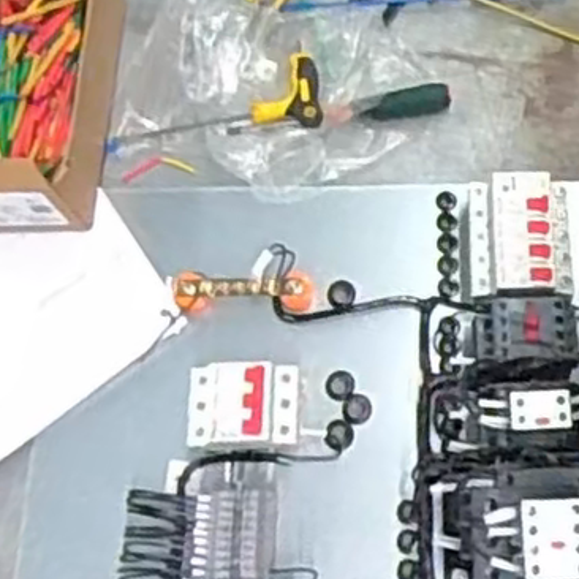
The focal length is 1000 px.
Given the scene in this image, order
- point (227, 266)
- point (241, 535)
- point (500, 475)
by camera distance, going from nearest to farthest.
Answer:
point (500, 475), point (241, 535), point (227, 266)

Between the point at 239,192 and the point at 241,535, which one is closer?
the point at 241,535

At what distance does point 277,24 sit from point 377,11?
0.09 m

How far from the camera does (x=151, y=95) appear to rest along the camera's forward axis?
2.819 ft

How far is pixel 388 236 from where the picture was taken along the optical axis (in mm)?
809

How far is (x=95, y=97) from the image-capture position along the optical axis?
0.82 meters

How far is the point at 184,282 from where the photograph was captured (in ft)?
2.58

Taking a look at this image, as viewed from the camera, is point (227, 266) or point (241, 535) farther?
point (227, 266)

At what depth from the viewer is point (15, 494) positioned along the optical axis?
32.48 inches

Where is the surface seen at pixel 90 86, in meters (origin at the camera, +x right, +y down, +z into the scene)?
(-0.158, -0.164, 0.818)

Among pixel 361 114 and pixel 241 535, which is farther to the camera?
pixel 361 114

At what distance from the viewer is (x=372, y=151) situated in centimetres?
82.4

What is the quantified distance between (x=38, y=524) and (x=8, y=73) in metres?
0.36

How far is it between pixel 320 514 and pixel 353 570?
0.146ft

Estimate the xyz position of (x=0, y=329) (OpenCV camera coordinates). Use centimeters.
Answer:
(-22.0, 2.7, 83.6)

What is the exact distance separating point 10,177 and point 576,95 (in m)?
0.46

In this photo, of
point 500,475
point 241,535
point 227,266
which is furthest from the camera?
point 227,266

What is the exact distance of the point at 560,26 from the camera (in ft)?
2.74

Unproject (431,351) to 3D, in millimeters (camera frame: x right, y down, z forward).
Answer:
(109, 47, 775)

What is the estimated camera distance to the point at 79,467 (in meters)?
0.79

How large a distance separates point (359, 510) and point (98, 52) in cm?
41.4

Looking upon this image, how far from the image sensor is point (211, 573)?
72.6 centimetres

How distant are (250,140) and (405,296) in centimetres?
18.1
